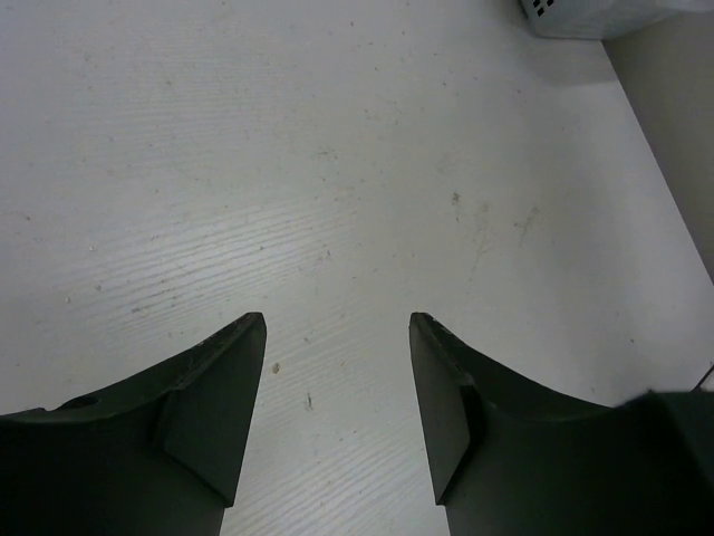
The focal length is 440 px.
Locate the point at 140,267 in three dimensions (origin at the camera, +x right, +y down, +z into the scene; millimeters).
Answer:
(-106, -3, 220)

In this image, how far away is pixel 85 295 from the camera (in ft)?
0.672

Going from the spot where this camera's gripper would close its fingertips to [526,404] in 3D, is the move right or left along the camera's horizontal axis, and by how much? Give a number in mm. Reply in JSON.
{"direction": "right", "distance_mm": 34}

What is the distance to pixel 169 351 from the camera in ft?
0.713

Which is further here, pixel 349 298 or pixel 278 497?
pixel 349 298

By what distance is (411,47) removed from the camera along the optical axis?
1.203 ft

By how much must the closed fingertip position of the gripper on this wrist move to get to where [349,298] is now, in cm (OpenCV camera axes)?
(0.5, -0.1, 12.8)

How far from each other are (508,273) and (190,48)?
0.283m

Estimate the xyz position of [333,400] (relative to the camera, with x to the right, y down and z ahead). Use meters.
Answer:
(-0.009, 0.074, 0.255)

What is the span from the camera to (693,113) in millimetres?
547

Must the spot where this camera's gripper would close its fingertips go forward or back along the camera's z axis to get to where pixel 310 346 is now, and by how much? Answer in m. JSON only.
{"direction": "forward", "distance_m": 0.107}

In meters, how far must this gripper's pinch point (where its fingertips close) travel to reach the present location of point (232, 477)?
0.057

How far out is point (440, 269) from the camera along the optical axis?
1.056 ft

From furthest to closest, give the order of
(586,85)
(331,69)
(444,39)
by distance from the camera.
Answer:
1. (586,85)
2. (444,39)
3. (331,69)

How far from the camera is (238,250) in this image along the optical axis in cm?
24.8

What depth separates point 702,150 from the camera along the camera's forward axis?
1.802 feet

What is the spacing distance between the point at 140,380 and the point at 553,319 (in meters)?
0.360

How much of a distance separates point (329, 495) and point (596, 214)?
0.387 m

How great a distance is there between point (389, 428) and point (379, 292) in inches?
3.40

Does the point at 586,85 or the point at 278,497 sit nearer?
the point at 278,497

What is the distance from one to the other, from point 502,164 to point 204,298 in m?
0.290

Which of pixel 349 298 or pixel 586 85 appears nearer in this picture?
pixel 349 298

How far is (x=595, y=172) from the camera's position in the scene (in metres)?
0.468

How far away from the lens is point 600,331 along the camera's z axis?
1.322 ft

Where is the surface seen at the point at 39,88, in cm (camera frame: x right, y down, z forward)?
(-15.6, -9.3, 21.7)

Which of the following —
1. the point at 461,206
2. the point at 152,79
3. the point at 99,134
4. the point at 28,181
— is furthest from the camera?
the point at 461,206

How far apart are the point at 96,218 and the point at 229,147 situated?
8.5 cm
